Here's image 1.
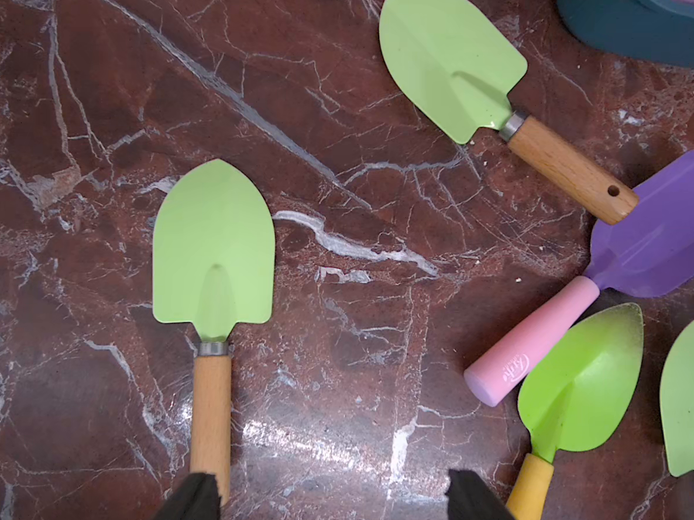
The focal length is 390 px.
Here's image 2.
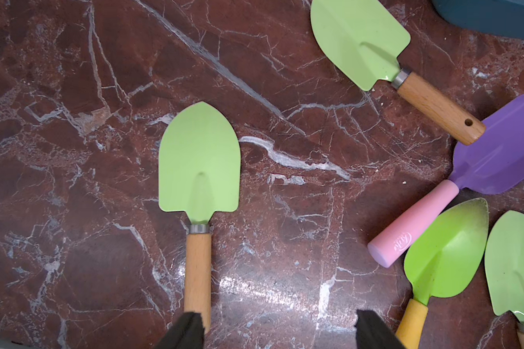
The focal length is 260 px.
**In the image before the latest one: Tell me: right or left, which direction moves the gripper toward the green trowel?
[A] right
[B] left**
[A] right

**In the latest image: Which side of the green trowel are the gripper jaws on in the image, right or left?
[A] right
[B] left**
[B] left

